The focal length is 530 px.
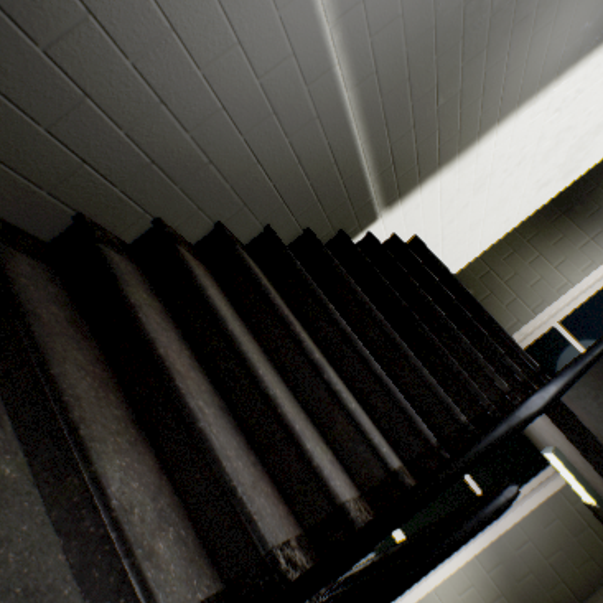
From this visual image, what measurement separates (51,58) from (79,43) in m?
0.09

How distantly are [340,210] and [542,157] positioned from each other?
246 cm

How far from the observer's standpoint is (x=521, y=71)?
10.1 ft

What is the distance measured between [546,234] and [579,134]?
4.33 ft

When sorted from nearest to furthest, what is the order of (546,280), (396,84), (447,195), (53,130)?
(53,130), (396,84), (447,195), (546,280)

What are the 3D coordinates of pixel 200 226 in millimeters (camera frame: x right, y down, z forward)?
(-469, -359, 2446)

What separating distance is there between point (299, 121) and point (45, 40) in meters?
1.10

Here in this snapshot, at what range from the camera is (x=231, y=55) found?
5.83 ft

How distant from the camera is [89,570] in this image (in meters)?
1.29

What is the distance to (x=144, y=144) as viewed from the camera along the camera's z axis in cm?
187

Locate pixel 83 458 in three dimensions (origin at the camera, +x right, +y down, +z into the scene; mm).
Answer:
(-537, 381, 1343)

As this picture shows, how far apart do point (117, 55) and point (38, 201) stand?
1.94 feet

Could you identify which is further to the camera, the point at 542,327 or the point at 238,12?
the point at 542,327

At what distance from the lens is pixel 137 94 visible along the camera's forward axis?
5.55 ft

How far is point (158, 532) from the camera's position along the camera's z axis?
1378 mm

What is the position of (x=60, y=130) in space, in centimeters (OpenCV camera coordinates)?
(-76, -54, 164)

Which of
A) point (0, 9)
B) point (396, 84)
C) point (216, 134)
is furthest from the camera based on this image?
point (396, 84)

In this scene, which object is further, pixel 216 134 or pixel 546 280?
pixel 546 280

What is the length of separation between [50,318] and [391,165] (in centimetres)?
211

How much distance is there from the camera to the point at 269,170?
2412 millimetres

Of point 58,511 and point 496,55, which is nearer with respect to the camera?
point 58,511

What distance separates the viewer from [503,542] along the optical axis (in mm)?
5028

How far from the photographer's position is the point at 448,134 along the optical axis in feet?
10.4
